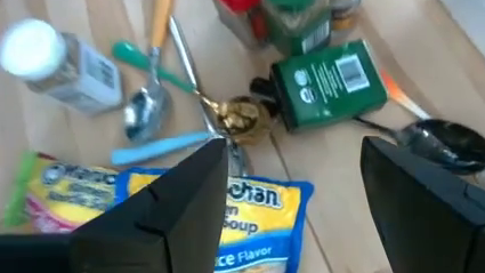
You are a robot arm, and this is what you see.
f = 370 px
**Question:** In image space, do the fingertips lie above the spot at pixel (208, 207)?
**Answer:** Yes

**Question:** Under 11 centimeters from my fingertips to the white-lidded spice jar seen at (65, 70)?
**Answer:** No

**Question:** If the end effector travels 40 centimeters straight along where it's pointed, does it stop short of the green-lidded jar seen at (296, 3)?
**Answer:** No

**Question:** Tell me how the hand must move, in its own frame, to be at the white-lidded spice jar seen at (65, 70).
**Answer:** 6.5 inches to the left, then 1.0 inches down, then 6.9 inches forward

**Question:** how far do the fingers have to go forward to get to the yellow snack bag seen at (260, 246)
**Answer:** 4.5 inches

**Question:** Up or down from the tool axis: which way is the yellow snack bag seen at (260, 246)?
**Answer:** Down

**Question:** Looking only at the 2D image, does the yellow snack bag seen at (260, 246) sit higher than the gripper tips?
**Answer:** No

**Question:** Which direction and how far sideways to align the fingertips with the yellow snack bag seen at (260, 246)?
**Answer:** 0.6 inches to the left

